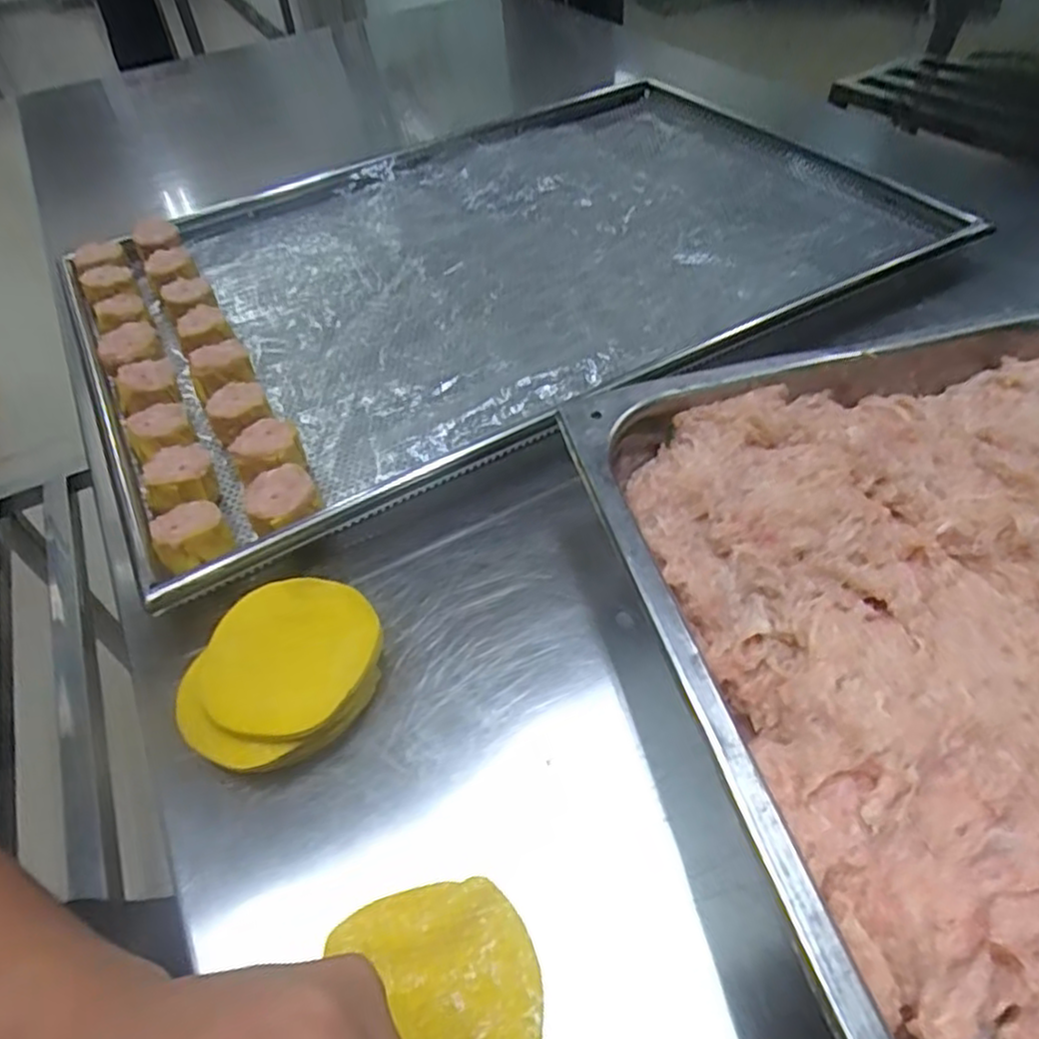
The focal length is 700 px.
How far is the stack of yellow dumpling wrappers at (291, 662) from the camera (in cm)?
32.0
